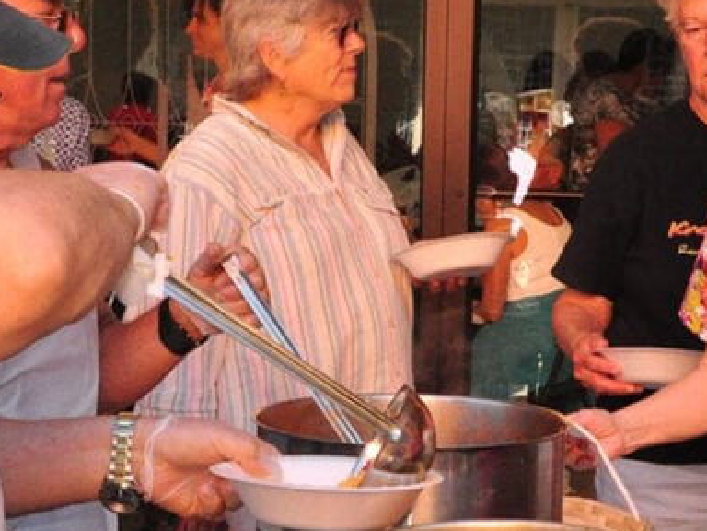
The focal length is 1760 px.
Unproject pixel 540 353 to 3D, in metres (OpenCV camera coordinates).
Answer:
(0.49, 0.23, 4.62)

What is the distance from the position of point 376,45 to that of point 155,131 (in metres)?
0.62

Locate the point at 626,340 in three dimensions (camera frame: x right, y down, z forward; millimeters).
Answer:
(551, 151, 3545)

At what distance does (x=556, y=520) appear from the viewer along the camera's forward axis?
7.91ft

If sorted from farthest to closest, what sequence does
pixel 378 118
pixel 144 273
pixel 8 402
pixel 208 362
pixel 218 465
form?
pixel 378 118
pixel 208 362
pixel 8 402
pixel 218 465
pixel 144 273

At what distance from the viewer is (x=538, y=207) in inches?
180

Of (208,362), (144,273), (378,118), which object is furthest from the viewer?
(378,118)

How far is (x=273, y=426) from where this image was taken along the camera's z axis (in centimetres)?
246

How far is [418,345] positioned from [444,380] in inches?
4.7

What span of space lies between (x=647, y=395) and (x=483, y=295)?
3.71 ft

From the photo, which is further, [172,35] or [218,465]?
[172,35]

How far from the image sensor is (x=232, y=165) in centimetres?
348

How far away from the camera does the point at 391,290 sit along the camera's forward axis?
366 cm

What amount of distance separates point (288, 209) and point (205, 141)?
0.21 meters

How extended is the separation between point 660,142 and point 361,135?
3.88ft

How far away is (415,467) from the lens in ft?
6.62

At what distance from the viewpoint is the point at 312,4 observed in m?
3.57

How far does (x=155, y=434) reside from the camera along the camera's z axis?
210 cm

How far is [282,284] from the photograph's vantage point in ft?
11.3

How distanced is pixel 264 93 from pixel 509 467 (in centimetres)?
151

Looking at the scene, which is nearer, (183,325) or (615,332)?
(183,325)

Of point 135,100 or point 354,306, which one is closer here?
point 354,306

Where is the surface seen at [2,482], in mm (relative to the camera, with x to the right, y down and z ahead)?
(-417, 257, 2092)
